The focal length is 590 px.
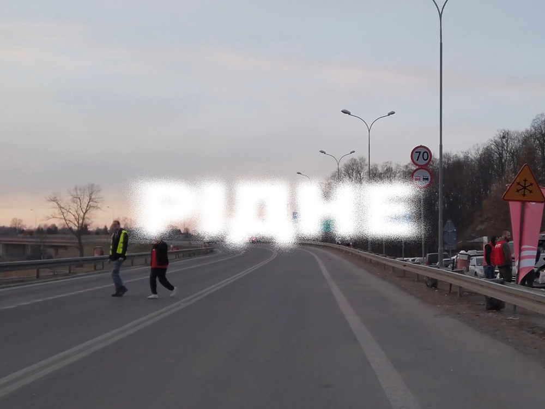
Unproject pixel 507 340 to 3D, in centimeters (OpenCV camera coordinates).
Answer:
(369, 214, 930)

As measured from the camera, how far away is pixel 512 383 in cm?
652

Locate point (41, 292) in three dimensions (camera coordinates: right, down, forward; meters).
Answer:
(-6.50, 2.48, 16.67)

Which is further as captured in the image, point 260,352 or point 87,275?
point 87,275

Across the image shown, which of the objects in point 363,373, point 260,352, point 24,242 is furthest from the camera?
point 24,242

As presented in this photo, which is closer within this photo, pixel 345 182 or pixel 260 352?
pixel 260 352

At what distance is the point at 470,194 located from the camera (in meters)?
71.4

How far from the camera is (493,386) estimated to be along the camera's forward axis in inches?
251

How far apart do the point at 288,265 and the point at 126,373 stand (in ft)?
86.0

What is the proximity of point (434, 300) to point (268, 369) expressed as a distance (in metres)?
9.00

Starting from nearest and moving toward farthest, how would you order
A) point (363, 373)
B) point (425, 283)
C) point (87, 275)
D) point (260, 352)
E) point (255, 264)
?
point (363, 373) < point (260, 352) < point (425, 283) < point (87, 275) < point (255, 264)

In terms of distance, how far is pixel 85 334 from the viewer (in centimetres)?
940

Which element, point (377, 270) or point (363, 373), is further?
point (377, 270)

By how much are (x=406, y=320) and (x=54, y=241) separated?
118 feet

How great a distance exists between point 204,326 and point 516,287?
5.67m

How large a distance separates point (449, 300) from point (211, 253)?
138 ft

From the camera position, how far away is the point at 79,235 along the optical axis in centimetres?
3703

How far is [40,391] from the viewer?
237 inches

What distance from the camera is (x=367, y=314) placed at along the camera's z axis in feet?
40.0

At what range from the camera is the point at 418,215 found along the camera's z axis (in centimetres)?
4044

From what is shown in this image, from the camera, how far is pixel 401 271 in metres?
26.3

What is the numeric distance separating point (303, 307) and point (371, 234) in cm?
3071

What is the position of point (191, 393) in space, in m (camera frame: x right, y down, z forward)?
(-0.82, 1.90, 5.96)
